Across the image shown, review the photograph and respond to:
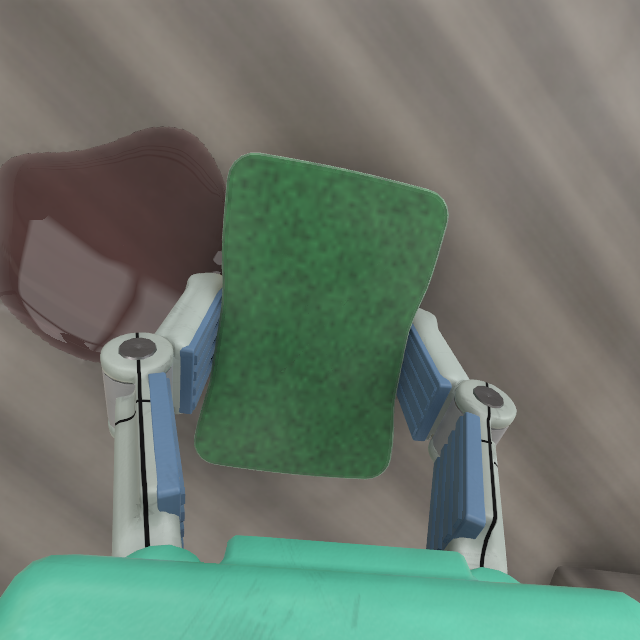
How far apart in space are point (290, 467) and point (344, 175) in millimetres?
91

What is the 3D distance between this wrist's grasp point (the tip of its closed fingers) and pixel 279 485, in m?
0.074

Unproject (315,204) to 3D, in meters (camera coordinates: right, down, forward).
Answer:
(-0.001, -0.032, 0.106)

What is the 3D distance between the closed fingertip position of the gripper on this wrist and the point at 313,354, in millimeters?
13

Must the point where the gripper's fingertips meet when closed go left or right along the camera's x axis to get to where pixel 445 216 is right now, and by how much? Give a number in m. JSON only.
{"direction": "right", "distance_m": 0.039}

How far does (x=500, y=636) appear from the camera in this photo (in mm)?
39

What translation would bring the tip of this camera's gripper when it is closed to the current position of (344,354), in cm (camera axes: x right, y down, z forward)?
(1.0, 0.6, -1.1)

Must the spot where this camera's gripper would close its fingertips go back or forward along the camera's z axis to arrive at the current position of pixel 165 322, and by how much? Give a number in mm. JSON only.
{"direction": "back", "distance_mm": 29}

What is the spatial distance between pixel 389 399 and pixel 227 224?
0.073 meters

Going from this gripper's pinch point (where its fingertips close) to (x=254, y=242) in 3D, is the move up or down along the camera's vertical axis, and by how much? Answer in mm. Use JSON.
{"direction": "up", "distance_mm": 26}

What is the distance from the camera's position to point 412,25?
12.9 cm

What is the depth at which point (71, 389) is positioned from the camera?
0.466 ft

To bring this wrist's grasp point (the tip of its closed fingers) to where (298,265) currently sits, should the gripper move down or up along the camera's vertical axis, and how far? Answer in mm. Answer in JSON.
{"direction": "up", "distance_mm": 20}

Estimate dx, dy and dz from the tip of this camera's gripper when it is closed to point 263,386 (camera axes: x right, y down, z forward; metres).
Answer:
(-0.015, 0.016, -0.011)

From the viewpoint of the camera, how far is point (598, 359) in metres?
0.163

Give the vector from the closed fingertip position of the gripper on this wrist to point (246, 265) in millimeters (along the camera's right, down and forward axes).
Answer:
(-18, -20, -19)

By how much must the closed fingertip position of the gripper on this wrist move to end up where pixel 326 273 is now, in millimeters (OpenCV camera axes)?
(5, -18, -16)

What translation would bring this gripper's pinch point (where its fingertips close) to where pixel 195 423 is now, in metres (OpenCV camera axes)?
(-0.047, 0.036, 0.023)

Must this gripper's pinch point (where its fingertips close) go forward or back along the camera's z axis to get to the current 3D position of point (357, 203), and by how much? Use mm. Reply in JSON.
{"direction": "back", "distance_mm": 19}

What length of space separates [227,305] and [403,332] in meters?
0.054
